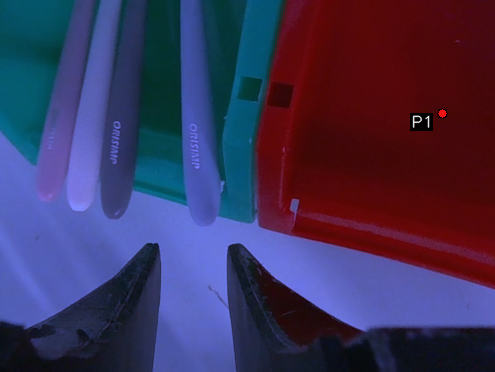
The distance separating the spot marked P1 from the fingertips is 123 millimetres.
